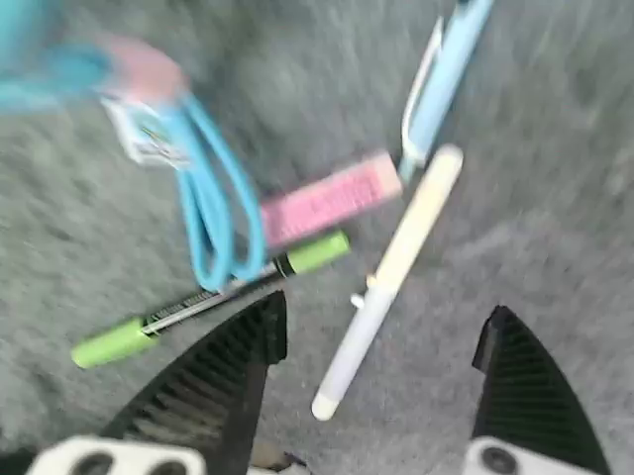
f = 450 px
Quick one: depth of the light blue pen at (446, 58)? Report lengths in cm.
About 16.5 cm from the camera.
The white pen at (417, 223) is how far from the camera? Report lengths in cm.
18.5 cm, roughly.
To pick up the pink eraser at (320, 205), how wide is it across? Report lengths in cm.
Close to 1.8 cm.
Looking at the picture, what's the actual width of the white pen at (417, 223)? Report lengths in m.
About 0.012 m across.
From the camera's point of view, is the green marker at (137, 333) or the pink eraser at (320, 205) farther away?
The more distant is the green marker.
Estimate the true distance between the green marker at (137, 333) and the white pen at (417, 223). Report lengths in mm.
Around 135 mm.
